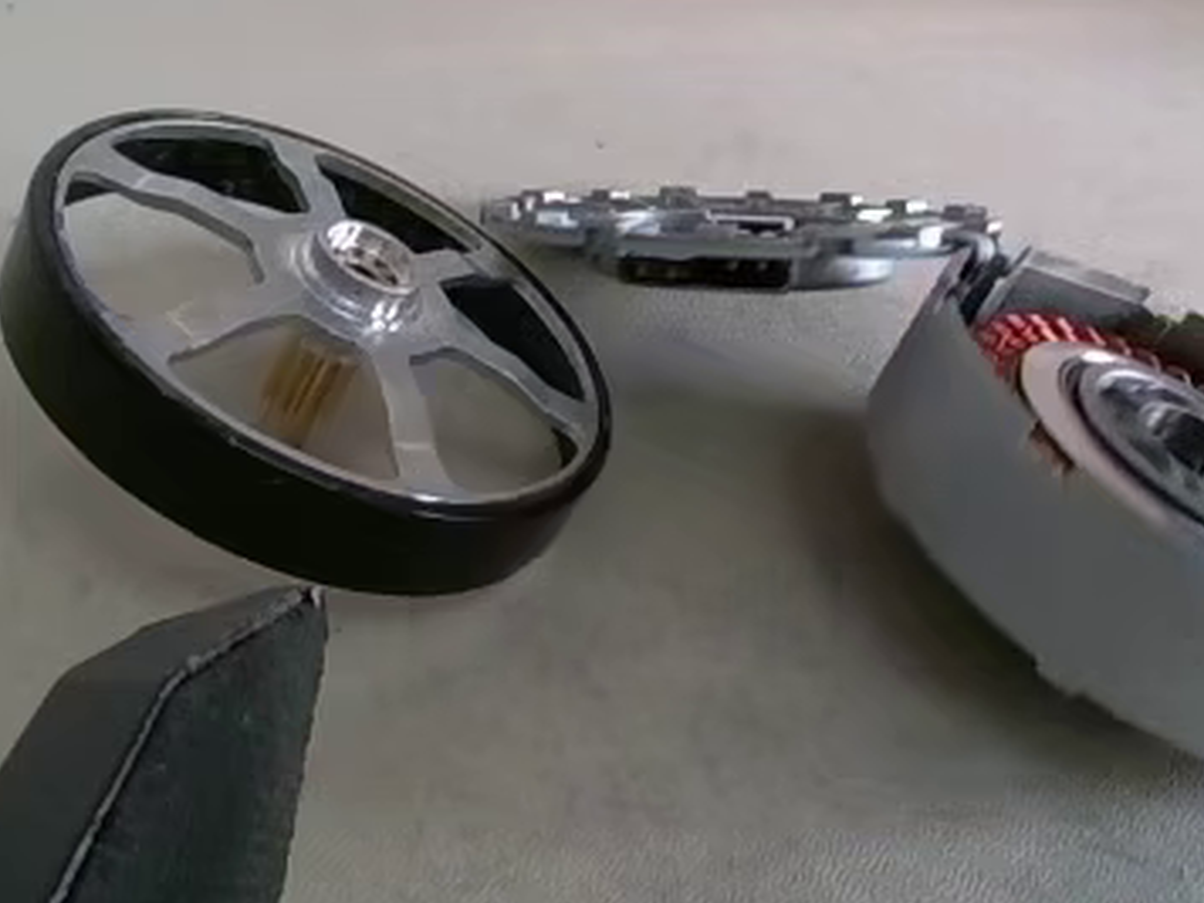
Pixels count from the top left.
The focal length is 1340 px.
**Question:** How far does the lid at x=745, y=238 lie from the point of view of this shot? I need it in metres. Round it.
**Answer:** around 0.23 m

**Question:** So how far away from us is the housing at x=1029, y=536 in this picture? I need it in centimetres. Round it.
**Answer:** around 18 cm

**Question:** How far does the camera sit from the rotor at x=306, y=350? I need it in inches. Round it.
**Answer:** around 7 in

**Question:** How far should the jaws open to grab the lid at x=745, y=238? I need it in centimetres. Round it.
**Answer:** around 2 cm

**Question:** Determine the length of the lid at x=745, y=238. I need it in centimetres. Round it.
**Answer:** around 9 cm

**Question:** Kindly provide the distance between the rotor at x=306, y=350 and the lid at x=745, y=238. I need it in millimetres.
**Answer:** around 82 mm

